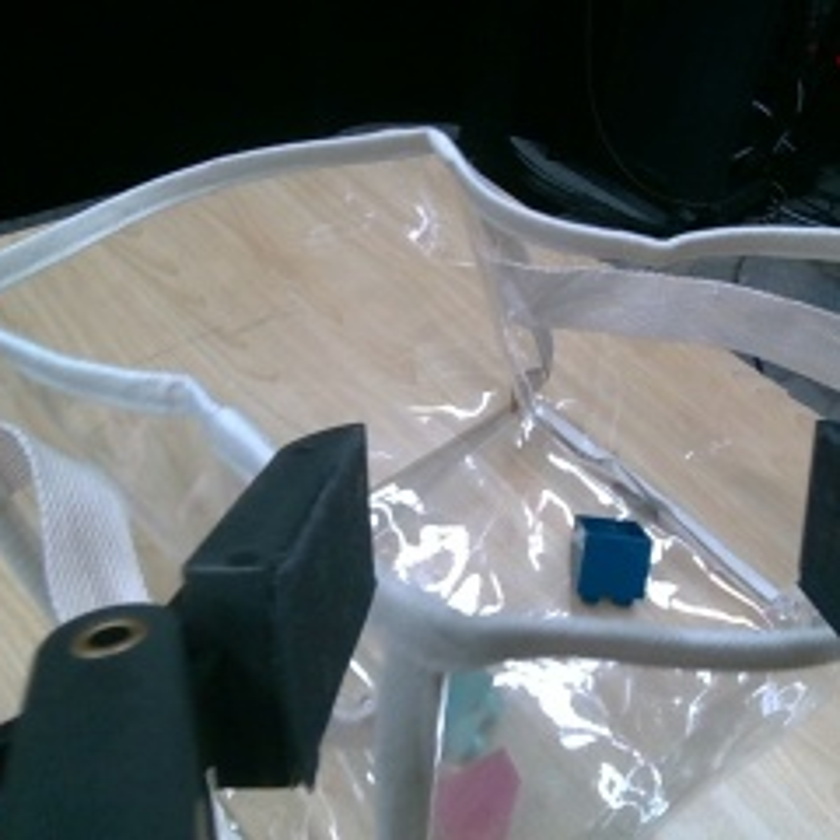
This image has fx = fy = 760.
Q1. can you tell me if the bag at (341,288) is down or up from the small blue brick at (610,540) in the picture?
A1. up

Q2. Is the small blue brick at (610,540) found to the left or right of the bag at (341,288) in this wrist-cam image?
A2. right

Q3. Given a 50 millimeters finger opening, is the small blue brick at (610,540) too wide? Reply YES or NO.
A3. NO

